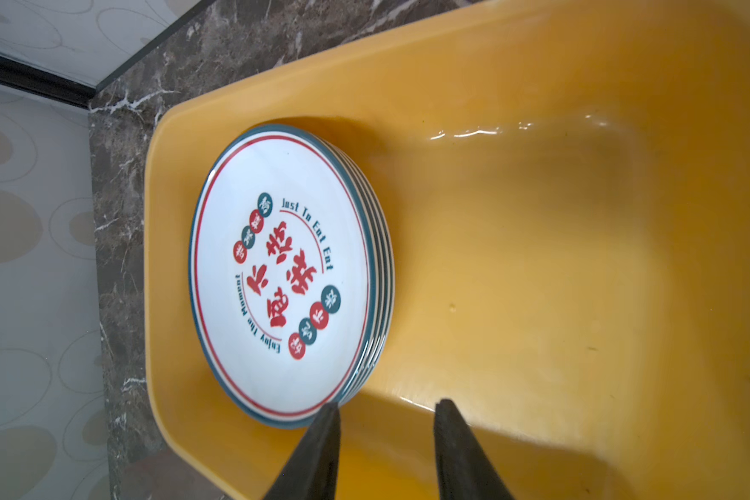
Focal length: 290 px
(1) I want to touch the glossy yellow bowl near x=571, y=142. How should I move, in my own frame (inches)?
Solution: 3.9 in right, 2.7 in up and 3.8 in forward
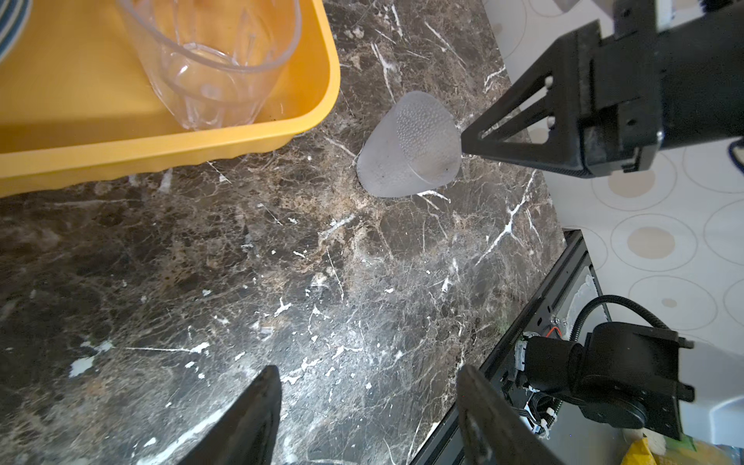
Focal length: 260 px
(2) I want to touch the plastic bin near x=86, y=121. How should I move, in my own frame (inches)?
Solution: 6.7 in left, 2.9 in up and 4.4 in forward
